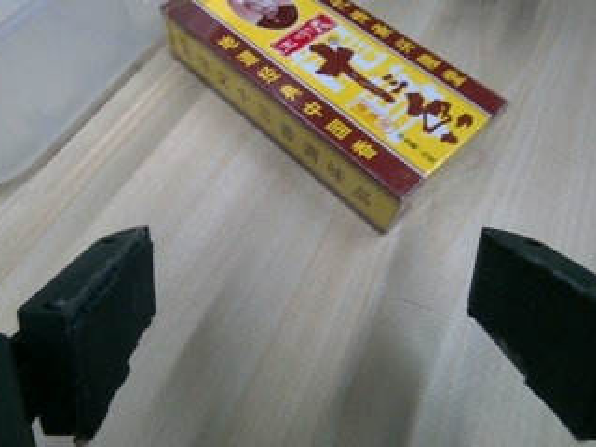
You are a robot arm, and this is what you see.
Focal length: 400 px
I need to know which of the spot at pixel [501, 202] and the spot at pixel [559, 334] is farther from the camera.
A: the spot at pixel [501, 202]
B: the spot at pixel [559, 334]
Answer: A: the spot at pixel [501, 202]
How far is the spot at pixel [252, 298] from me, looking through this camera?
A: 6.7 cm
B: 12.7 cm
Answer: B: 12.7 cm
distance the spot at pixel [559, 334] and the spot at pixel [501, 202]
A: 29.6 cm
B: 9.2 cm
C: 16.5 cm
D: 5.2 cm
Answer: B: 9.2 cm
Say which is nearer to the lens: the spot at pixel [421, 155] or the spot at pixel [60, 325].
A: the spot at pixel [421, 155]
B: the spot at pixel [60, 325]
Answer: B: the spot at pixel [60, 325]
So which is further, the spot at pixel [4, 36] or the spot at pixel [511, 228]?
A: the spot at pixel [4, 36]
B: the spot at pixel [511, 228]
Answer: B: the spot at pixel [511, 228]
